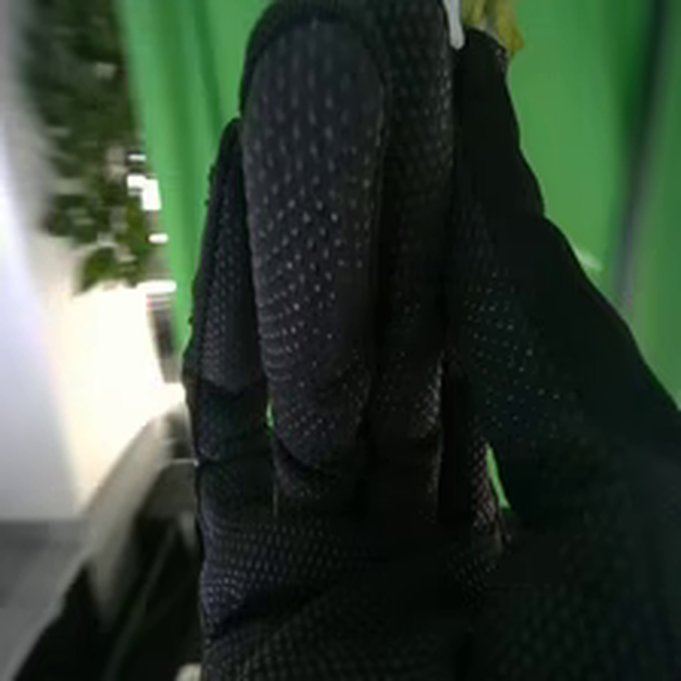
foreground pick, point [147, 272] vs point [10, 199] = Point [10, 199]
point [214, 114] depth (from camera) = 1.18 m
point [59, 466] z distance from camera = 2.48 m
